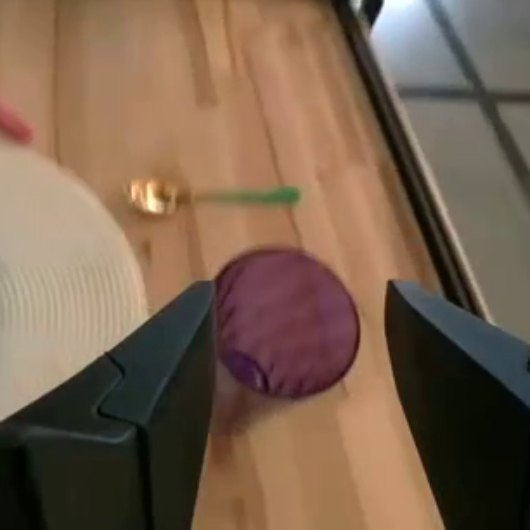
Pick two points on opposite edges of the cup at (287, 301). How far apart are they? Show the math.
Actual span ≈ 8.7 cm
Edges: (287, 248), (287, 399)
Span in the image = 399 - 248 = 151 px
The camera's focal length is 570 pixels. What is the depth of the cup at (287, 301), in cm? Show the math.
Depth = focal length · actual span / span in the image = 570 · 8.7 / 151 = 32.8 cm
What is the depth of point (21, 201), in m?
0.483
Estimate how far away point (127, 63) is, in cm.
60.2
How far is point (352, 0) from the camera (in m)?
0.737
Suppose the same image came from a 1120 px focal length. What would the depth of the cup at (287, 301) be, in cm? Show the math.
Depth = focal length · actual span / span in the image = 1120 · 8.7 / 151 = 64.5 cm
